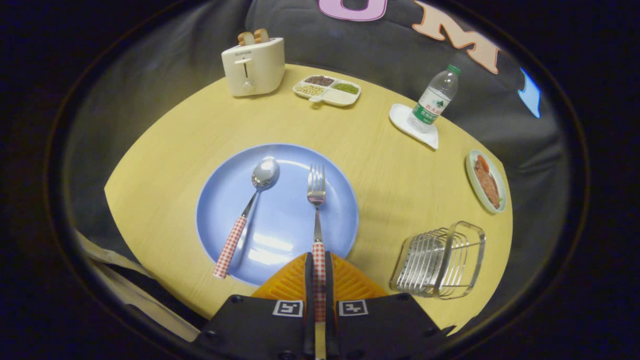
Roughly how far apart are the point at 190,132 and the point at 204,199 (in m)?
0.24

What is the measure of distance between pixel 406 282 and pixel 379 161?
0.23 metres

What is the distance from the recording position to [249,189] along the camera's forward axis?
0.759ft

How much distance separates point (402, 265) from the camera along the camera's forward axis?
0.598 feet

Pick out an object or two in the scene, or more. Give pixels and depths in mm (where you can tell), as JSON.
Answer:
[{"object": "water bottle", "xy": [435, 98]}, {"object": "fork", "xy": [316, 202], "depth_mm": 203}, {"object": "cream toaster", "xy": [253, 66], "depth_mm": 278}, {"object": "wire cutlery holder", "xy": [442, 259]}, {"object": "blue plate", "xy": [280, 238], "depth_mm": 203}, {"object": "spoon", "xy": [247, 215], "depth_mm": 201}]

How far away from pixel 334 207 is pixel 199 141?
308 millimetres

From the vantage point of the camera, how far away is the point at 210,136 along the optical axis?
0.955 feet

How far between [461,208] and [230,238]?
40.0 cm

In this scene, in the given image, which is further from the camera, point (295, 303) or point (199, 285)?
point (199, 285)

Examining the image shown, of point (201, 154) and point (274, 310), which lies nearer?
point (274, 310)

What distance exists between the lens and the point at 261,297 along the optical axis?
0.07 meters

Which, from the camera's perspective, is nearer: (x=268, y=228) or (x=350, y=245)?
(x=350, y=245)

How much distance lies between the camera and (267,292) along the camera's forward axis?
0.256 ft

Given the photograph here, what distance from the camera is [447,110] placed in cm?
45.2

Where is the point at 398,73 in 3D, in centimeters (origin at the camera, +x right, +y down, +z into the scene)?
(28.0, -44.7, 45.2)

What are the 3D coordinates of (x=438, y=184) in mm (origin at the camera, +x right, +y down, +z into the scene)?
(232, 6, 277)

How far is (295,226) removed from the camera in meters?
0.21

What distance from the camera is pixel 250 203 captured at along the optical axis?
0.21 m
